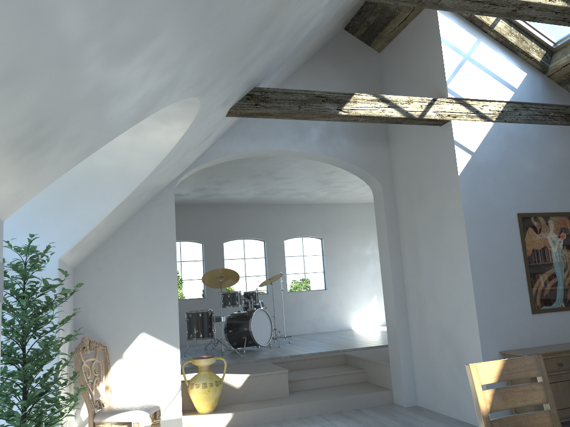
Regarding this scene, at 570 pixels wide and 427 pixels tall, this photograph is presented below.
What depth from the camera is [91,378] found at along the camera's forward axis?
4869 mm

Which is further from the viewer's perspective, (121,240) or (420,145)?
(420,145)

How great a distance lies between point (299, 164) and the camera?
795 cm

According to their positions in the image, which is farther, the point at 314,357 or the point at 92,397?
the point at 314,357

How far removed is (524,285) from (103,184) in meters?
4.18

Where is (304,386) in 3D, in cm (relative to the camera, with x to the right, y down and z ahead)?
(26, 227, 649)

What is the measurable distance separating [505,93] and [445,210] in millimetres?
1497

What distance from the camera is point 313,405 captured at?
5.75 m

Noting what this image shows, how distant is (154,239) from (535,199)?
4.12m

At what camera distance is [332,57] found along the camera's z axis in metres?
6.35

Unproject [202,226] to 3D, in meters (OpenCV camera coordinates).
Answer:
(-1.79, 0.28, 10.66)

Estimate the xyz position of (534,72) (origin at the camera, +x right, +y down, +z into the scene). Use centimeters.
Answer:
(285, -161, 563)

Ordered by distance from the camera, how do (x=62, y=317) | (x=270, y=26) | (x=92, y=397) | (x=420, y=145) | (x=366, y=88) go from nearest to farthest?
(x=270, y=26) < (x=62, y=317) < (x=92, y=397) < (x=420, y=145) < (x=366, y=88)

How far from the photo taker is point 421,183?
18.7 ft

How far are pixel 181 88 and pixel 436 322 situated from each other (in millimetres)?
4066

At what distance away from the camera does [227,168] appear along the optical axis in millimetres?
7841

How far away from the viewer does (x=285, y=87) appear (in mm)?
6067

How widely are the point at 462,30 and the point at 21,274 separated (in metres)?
4.91

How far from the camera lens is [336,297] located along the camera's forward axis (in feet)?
37.1

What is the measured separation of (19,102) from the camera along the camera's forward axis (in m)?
1.41

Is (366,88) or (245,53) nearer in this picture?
(245,53)

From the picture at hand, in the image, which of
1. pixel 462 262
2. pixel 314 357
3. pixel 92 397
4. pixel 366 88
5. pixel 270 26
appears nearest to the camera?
pixel 270 26

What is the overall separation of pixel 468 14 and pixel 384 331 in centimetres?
669
